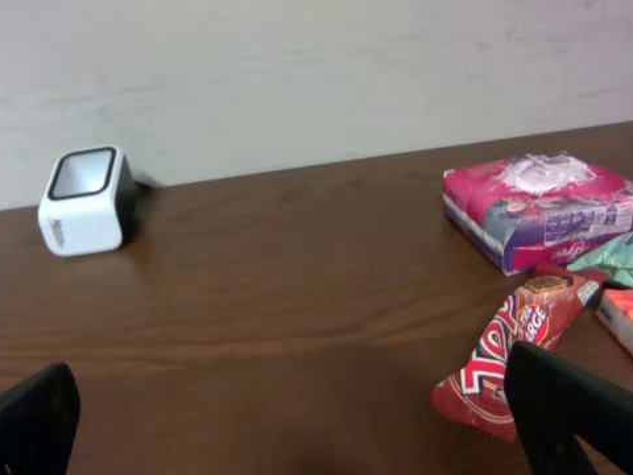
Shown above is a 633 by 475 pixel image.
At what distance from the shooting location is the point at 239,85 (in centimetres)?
53.1

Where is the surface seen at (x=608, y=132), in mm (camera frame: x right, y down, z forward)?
(388, -140, 603)

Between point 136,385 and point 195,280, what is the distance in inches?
4.88

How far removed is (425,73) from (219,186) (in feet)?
0.997

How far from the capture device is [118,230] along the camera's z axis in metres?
0.445

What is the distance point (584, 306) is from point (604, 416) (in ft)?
1.022

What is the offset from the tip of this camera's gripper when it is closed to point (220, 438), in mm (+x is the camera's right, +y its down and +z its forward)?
(-52, 93, 171)

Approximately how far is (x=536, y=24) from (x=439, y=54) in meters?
0.115

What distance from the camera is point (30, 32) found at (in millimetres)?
474

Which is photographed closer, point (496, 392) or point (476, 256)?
point (496, 392)

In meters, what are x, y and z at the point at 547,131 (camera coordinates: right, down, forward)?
(0.315, -0.145, 0.612)

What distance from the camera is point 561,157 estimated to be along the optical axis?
0.411 meters

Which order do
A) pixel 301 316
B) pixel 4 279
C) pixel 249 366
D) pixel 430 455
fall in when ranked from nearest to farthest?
pixel 430 455 → pixel 249 366 → pixel 301 316 → pixel 4 279

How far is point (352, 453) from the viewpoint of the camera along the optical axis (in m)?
0.254

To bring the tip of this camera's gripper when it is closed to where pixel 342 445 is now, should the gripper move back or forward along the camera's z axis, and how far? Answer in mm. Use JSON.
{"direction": "forward", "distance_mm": 163}

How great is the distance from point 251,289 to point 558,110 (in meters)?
0.484

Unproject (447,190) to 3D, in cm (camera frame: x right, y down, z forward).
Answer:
(12.9, -4.7, 44.0)

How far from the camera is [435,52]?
1.760 feet

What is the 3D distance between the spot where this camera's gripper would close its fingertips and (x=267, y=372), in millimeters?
224

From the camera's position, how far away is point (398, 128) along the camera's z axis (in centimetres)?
58.4

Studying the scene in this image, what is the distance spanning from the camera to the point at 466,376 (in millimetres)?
258

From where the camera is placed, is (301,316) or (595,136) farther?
(595,136)

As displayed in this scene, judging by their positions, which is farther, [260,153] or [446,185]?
[260,153]

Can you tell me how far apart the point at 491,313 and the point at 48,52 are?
1.834ft

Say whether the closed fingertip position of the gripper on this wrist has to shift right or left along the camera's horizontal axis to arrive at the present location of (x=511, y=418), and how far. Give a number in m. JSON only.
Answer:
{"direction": "right", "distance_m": 0.049}

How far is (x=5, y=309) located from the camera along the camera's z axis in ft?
1.289

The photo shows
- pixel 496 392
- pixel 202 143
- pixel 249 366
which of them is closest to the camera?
pixel 496 392
